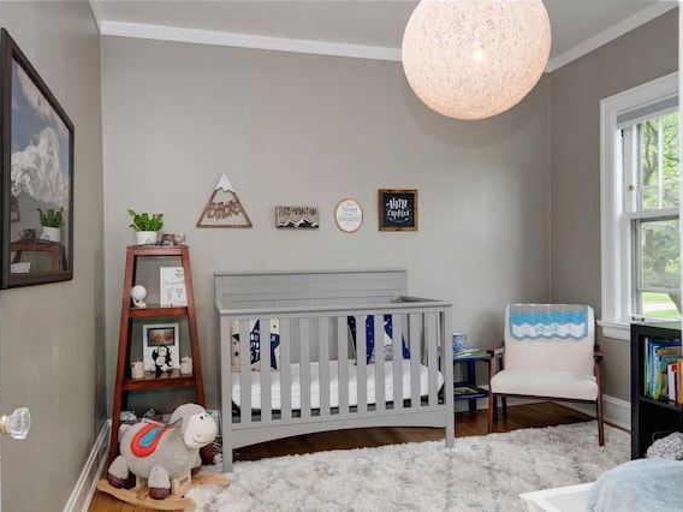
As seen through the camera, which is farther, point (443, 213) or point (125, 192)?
point (443, 213)

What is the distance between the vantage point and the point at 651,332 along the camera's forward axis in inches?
104

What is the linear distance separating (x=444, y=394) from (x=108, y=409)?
206 cm

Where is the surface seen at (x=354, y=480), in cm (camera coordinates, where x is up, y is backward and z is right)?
(-109, -259, 6)

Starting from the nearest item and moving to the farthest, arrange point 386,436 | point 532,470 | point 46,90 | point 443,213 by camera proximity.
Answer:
point 46,90
point 532,470
point 386,436
point 443,213

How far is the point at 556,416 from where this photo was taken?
370cm

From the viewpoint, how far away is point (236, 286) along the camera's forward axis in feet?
11.3

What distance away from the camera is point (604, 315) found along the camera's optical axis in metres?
3.62

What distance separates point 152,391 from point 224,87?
6.69 feet

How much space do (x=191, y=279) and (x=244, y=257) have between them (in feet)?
1.33

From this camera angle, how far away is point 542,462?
282cm

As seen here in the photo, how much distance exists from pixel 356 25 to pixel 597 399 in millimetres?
2701

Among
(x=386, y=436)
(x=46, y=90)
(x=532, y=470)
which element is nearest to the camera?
(x=46, y=90)

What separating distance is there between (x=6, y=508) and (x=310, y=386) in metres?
1.68

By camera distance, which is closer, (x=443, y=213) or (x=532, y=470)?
(x=532, y=470)

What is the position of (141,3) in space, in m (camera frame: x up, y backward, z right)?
(1.46, -3.04, -1.16)

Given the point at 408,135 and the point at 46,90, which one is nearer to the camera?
the point at 46,90

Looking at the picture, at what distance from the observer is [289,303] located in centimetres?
358

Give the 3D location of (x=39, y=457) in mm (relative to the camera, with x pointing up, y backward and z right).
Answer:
(-654, -1699, -982)

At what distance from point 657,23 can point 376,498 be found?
123 inches

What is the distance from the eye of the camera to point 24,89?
1.53 meters

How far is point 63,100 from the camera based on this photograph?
219 centimetres

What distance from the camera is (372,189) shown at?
3.78 meters
